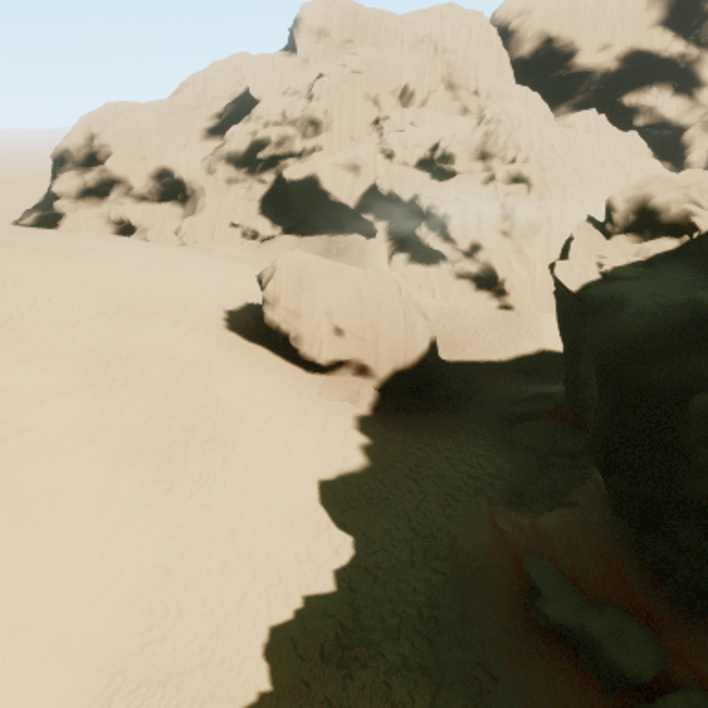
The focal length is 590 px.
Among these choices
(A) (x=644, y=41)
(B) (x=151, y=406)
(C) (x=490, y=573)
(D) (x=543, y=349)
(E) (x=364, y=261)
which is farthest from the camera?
(A) (x=644, y=41)

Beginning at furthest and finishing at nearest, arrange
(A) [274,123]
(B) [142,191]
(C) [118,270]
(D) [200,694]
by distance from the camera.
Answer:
(B) [142,191] → (A) [274,123] → (C) [118,270] → (D) [200,694]

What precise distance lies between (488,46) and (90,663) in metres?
87.9

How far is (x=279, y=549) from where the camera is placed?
16.9 metres

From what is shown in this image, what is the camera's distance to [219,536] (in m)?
16.5

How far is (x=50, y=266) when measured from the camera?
106ft

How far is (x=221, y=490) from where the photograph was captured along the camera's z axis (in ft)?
59.5

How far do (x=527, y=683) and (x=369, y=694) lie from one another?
3583 mm

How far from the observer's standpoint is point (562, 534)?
1721 cm

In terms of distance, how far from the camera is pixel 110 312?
90.0ft

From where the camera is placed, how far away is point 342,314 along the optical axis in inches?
1121

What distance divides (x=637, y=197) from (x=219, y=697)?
2374 centimetres

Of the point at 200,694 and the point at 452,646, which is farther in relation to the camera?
the point at 452,646

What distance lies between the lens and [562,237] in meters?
45.5

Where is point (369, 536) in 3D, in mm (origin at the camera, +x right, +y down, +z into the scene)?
(380, 5721, 18436)

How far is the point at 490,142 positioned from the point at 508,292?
56.4 ft

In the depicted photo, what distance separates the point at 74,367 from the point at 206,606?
12014 millimetres

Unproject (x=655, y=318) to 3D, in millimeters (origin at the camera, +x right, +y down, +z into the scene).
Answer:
(7334, -857, 16003)

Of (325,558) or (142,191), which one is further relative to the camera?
(142,191)

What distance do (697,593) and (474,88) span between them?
67783mm

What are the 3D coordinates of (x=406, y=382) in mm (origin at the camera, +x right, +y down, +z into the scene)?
(2262, 1371, 28362)

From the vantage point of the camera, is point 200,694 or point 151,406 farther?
point 151,406

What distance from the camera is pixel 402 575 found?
16.9 metres
